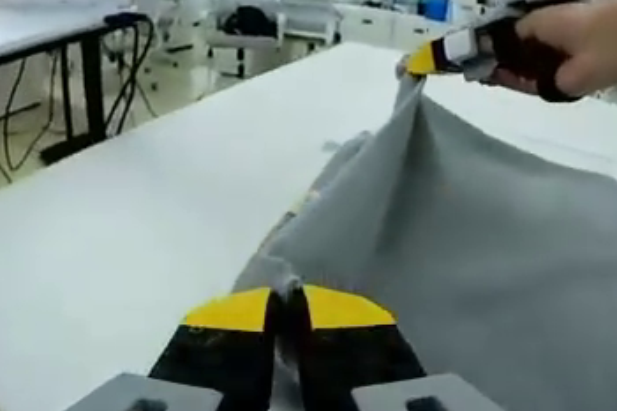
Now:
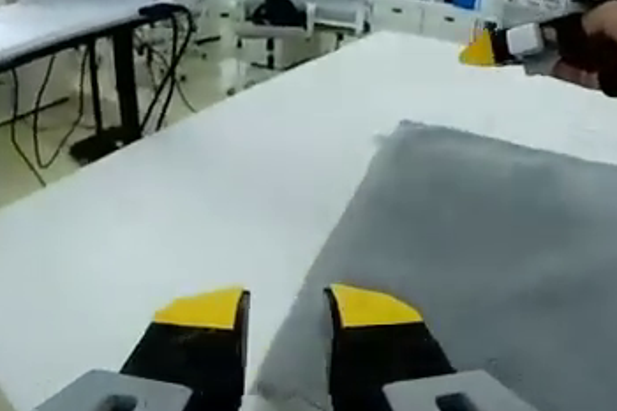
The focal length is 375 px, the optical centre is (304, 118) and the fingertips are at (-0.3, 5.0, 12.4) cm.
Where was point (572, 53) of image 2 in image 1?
[508, 59]
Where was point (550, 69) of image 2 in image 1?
[489, 75]
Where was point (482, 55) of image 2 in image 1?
[423, 62]
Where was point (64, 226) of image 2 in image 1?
[29, 219]
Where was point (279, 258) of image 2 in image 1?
[227, 255]
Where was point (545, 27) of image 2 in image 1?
[480, 32]
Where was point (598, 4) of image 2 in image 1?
[533, 8]
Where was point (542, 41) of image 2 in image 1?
[476, 46]
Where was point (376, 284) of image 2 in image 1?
[342, 284]
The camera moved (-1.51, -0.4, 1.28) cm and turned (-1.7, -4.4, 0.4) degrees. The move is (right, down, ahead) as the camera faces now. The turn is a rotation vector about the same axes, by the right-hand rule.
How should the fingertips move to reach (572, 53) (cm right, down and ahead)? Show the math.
Same point in image 1: (508, 59)
Lens distortion: too large to triangulate
Estimated depth ≈ 23.5 cm
Right of the camera ≈ 20.9 cm
Down from the camera ≈ -5.0 cm
Offset = (right, down, depth) − fingertips = (20.9, -5.0, 23.5) − (-0.3, 5.0, 12.4) = (21.2, -10.0, 11.1) cm
Between the fingers? no
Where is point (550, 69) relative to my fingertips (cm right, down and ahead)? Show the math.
Same point in image 1: (489, 75)
Lens distortion: too large to triangulate
Estimated depth ≈ 25.8 cm
Right of the camera ≈ 20.3 cm
Down from the camera ≈ -4.0 cm
Offset = (right, down, depth) − fingertips = (20.3, -4.0, 25.8) − (-0.3, 5.0, 12.4) = (20.6, -9.0, 13.4) cm
Between the fingers? no
